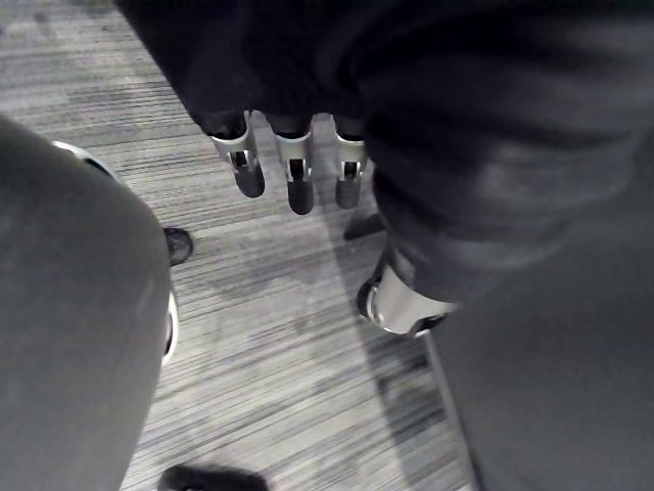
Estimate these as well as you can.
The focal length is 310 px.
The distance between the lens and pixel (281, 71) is 7.1 centimetres.
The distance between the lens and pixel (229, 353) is 56.7 centimetres.
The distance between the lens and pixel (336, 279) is 63.8 centimetres.
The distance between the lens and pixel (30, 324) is 7.6 centimetres.
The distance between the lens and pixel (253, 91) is 8.0 centimetres.
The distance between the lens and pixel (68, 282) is 8.6 centimetres.
